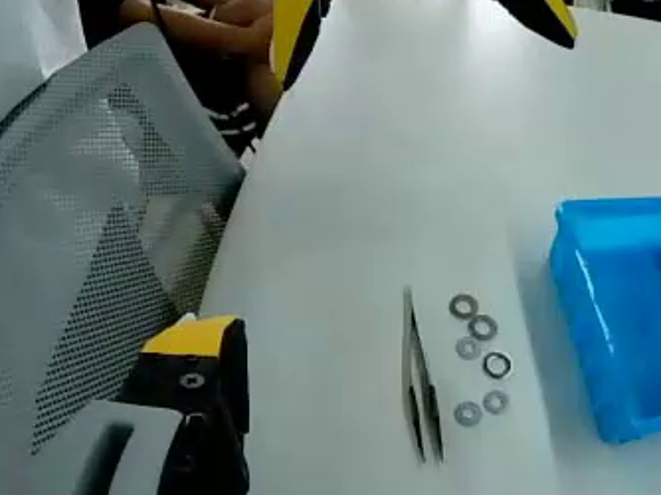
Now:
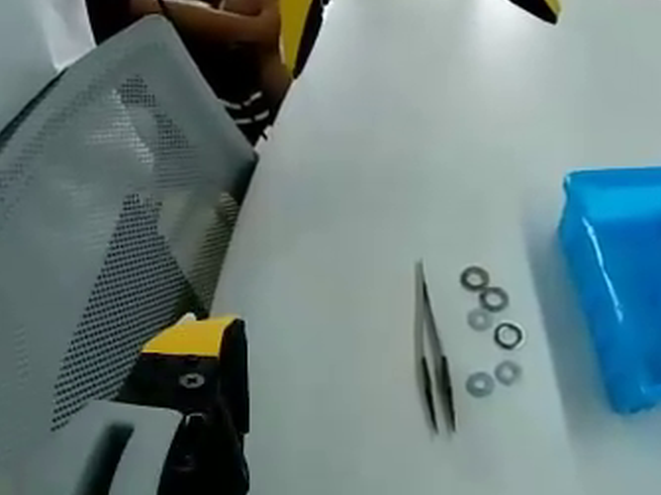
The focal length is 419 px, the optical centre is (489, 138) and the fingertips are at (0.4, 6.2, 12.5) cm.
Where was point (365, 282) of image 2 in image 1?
[352, 305]
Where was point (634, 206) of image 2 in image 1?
[626, 236]
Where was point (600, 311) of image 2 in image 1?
[590, 342]
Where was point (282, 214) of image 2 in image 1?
[269, 231]
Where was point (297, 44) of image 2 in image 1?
[290, 54]
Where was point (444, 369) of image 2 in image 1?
[432, 398]
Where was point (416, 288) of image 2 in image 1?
[404, 315]
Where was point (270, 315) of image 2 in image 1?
[254, 336]
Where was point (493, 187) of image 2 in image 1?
[484, 212]
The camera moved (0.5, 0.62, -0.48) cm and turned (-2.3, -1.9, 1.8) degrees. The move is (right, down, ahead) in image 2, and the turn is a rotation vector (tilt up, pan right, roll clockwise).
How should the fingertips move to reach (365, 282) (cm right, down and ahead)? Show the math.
Match in image 1: (352, 305)
Lens distortion: too large to triangulate
Estimated depth ≈ 26.0 cm
Right of the camera ≈ -8.3 cm
Down from the camera ≈ 9.6 cm
From the fingertips = (right, down, depth) − fingertips = (-8.3, 9.6, 26.0) − (0.4, 6.2, 12.5) = (-8.7, 3.4, 13.5) cm
Would closing now pinch that exact spot? no
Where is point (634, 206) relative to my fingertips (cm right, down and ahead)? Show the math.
Match in image 1: (626, 236)
Lens distortion: small
Corrected for the turn = (626, 236) rotated by (2.3, 1.9, -1.8) degrees = (643, 215)
Shift in x = 643 − 634 = 9 px, too small to triangulate
Estimated depth ≈ 31.7 cm
Right of the camera ≈ 11.6 cm
Down from the camera ≈ 5.4 cm
From the fingertips = (right, down, depth) − fingertips = (11.6, 5.4, 31.7) − (0.4, 6.2, 12.5) = (11.2, -0.8, 19.2) cm
Would closing now pinch that exact spot? no
